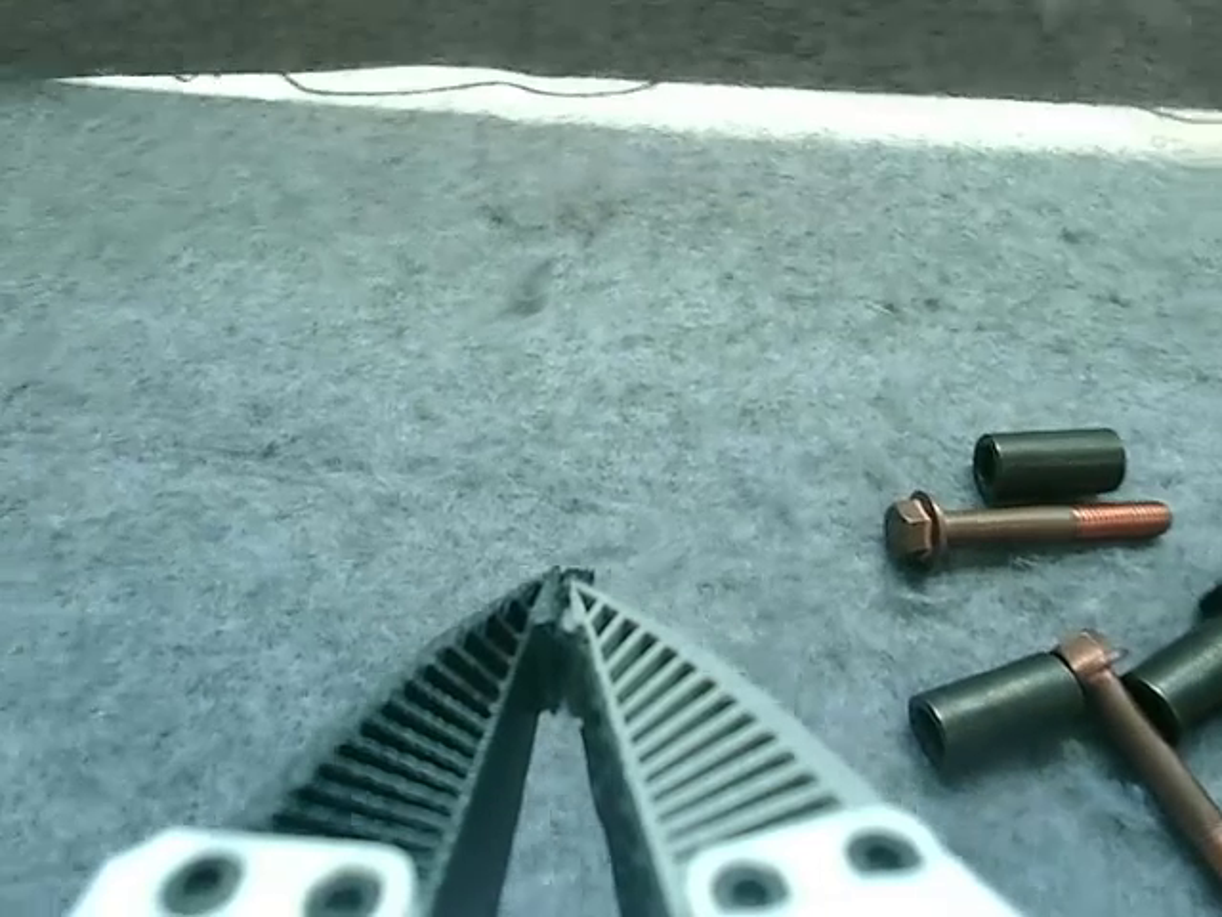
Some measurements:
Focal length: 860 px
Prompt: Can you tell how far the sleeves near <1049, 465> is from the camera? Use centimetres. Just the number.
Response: 22.9

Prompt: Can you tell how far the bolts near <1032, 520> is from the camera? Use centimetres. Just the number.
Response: 22.5

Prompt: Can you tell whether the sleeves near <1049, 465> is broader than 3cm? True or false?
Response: False

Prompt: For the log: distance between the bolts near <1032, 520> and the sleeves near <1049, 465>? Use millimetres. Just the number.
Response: 16

